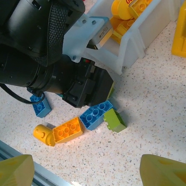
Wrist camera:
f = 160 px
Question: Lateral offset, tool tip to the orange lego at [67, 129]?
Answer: 35 mm to the left

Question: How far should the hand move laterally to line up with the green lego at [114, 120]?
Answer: 48 mm to the right

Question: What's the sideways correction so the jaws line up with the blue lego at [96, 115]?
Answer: 20 mm to the right

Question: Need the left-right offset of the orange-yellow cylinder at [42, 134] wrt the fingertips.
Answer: 88 mm to the left

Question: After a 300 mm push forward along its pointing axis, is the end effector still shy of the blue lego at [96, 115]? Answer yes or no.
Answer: No

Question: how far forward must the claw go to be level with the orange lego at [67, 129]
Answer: 202 mm

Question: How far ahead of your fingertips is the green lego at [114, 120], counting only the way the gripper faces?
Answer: 158 mm

